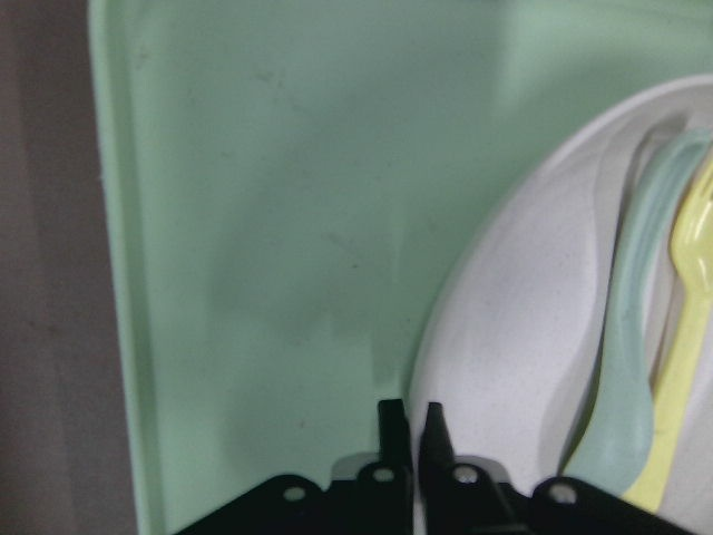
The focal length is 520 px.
Input: Compare pixel [560, 31] with pixel [285, 109]: which one is closer to the camera?
Output: Pixel [285, 109].
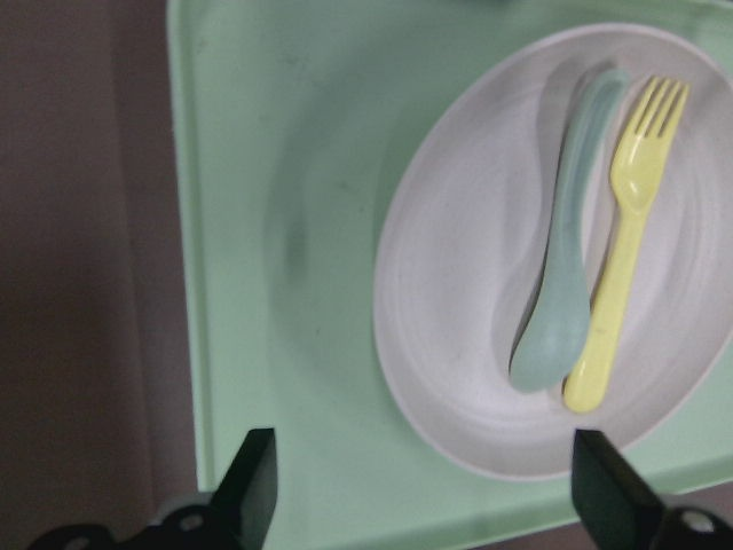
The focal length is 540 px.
Input: Compare pixel [667, 173] with pixel [167, 198]: which one is closer to the camera?
Output: Pixel [167, 198].
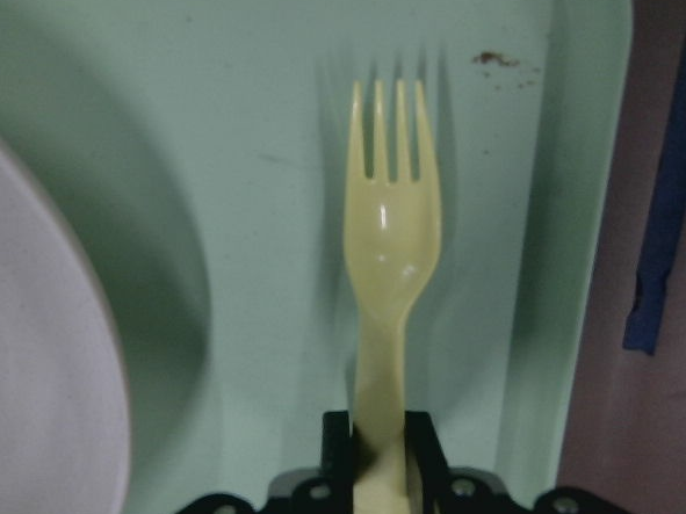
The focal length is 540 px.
Input: Compare pixel [498, 487] with pixel [661, 296]: which one is closer to the camera?
Output: Pixel [498, 487].
